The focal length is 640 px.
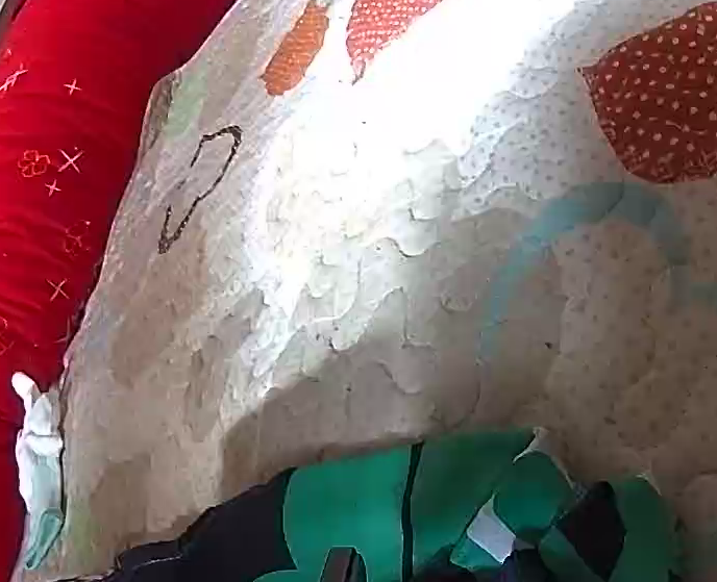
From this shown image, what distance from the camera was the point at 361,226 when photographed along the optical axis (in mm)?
226

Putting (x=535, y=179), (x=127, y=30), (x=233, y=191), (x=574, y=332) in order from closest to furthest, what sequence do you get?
(x=574, y=332)
(x=535, y=179)
(x=233, y=191)
(x=127, y=30)

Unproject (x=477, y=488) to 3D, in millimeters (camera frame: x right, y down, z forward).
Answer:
(25, 41, 128)

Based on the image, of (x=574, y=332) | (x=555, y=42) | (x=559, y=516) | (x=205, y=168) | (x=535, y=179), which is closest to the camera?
(x=559, y=516)

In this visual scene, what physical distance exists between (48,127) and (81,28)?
0.126 meters

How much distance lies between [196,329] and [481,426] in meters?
0.201

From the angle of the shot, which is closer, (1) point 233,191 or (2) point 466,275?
(2) point 466,275

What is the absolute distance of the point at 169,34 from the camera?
68.1cm

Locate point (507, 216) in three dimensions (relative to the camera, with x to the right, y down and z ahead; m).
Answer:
(0.040, -0.021, 0.170)

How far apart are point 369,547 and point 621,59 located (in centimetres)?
14.6

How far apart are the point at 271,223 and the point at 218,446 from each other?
0.105m

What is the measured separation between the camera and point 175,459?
27.4cm

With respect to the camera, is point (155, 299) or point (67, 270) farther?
point (67, 270)

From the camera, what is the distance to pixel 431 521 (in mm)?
132

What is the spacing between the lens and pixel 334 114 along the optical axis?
0.288 metres

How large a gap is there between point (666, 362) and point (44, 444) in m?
0.462

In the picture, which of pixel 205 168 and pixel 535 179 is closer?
pixel 535 179

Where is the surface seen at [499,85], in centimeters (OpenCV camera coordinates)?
(4.4, -6.9, 20.0)

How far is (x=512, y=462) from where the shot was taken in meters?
0.124

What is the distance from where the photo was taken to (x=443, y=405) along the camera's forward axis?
0.519ft

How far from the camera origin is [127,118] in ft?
2.103

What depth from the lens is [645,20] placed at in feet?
0.528

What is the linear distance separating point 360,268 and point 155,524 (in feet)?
0.514
